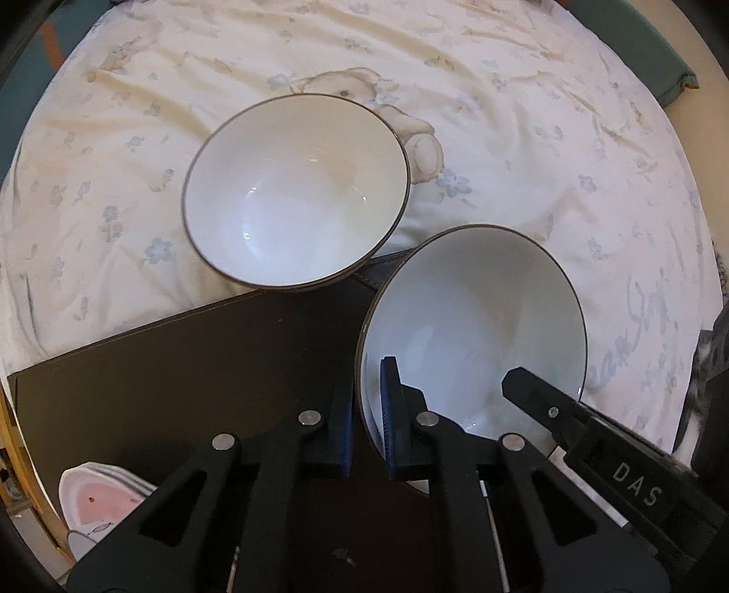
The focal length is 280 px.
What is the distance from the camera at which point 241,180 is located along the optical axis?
0.470 feet

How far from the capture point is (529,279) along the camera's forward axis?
125 mm

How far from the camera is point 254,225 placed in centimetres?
15.3

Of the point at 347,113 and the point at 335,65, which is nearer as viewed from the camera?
the point at 347,113

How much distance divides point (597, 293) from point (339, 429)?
211 millimetres

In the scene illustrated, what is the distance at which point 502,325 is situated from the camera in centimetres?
14.3

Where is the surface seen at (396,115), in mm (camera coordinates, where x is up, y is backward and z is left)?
(129, -174, -22)

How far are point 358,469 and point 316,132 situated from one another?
0.654 ft

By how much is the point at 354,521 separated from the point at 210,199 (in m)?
0.210

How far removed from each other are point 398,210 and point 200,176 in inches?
4.05

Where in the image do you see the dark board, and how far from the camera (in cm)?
[191,373], 14.2 cm

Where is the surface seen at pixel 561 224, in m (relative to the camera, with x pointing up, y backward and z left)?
(0.052, -0.169, -0.146)

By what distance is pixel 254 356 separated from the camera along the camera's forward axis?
14.9 centimetres

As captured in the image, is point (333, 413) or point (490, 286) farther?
point (490, 286)

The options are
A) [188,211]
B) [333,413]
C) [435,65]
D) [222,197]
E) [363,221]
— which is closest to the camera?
[333,413]

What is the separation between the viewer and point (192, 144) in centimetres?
16.3

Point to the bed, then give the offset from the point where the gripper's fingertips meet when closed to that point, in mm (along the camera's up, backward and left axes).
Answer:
(523, 136), offset (162, -46, -128)

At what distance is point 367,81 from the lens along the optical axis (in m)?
0.177

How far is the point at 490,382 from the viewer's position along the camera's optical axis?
0.144m
